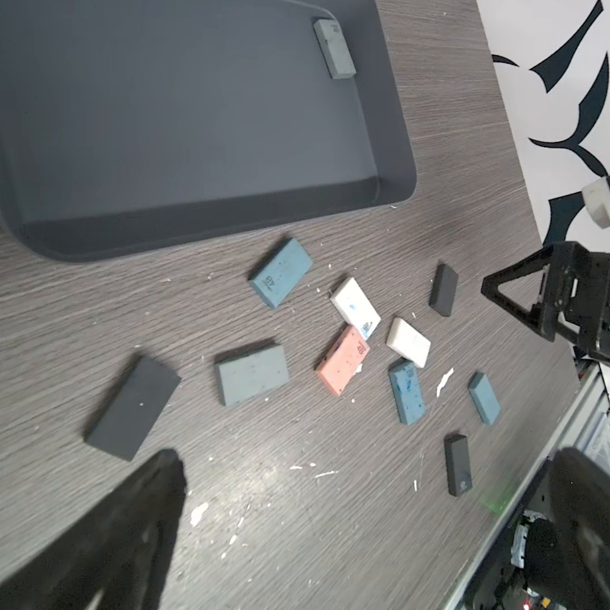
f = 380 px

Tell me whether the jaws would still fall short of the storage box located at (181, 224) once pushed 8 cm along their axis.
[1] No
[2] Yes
[2]

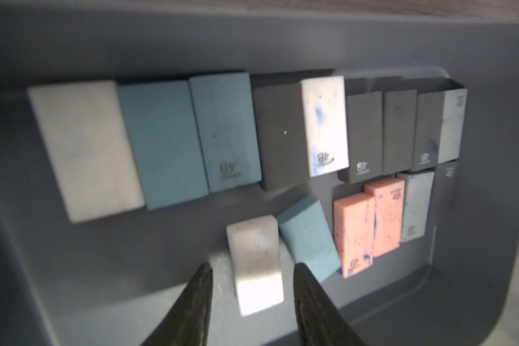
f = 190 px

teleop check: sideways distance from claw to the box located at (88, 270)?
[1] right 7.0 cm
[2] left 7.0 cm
[2]

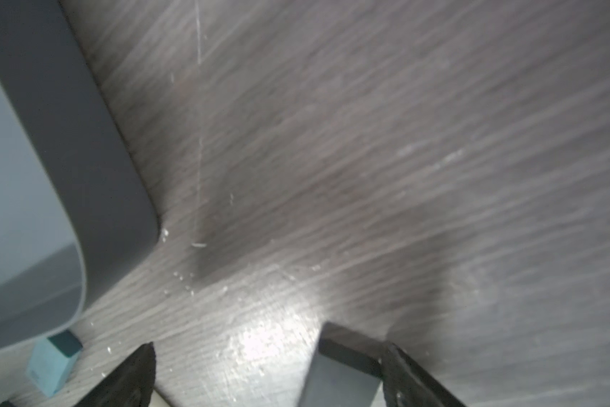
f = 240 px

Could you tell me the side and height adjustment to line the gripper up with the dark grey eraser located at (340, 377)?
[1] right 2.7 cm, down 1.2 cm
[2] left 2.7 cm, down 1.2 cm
[1]

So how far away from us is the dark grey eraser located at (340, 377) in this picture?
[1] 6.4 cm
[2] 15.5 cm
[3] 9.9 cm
[3]

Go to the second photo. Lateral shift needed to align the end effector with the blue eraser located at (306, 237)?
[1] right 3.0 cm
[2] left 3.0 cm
[1]

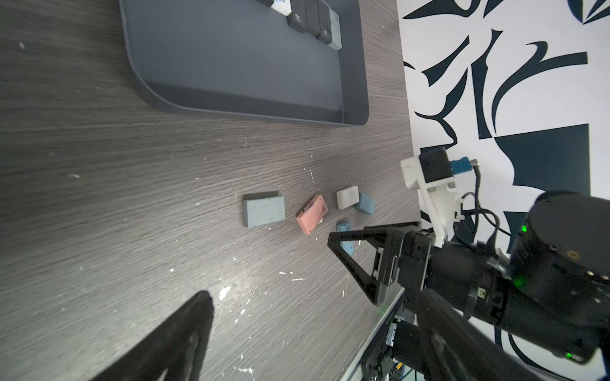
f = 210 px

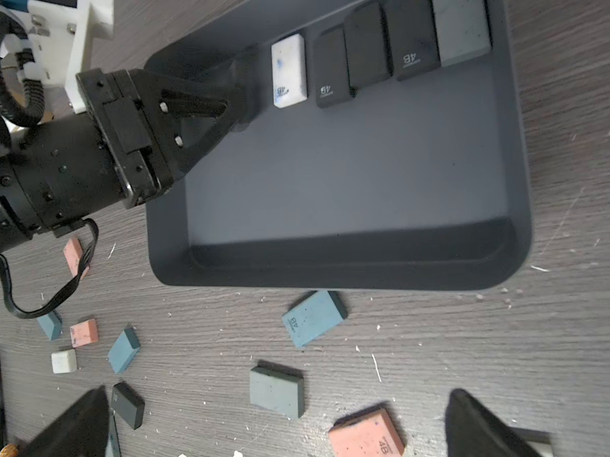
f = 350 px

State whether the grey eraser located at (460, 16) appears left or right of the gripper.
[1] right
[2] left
[1]

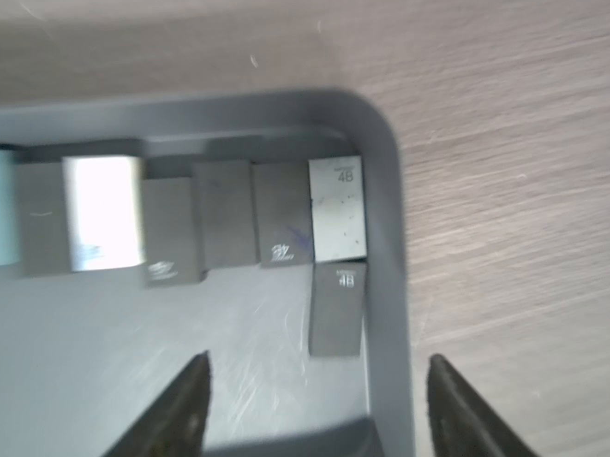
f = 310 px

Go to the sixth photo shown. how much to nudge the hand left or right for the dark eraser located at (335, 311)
right 0.3 cm

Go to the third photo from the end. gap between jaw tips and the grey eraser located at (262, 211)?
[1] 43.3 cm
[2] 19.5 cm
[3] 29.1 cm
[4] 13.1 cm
[4]

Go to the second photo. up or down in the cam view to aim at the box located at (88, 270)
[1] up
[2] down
[1]

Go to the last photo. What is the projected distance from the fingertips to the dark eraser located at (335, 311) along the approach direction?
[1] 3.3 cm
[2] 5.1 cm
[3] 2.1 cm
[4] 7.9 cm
[2]

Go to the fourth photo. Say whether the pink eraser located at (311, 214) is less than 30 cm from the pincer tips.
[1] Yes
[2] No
[1]

